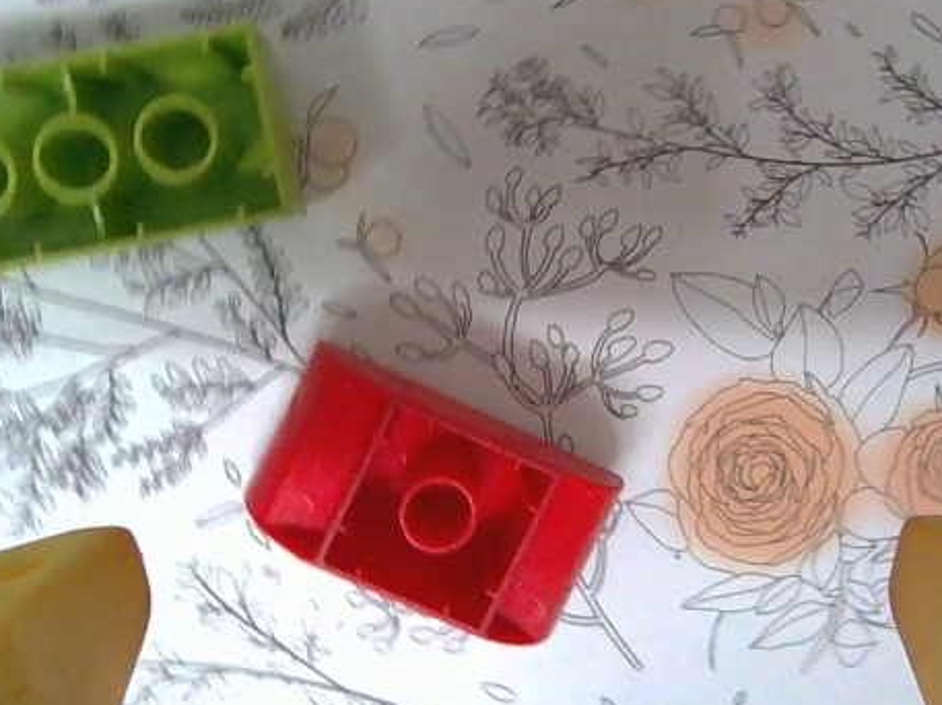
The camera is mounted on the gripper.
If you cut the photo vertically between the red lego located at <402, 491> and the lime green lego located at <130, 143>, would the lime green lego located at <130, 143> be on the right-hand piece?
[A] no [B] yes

[A] no

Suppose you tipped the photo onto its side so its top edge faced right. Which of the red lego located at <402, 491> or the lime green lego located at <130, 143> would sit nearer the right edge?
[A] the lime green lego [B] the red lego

[A] the lime green lego

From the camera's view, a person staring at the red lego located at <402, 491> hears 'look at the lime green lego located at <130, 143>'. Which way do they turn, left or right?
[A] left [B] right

[A] left

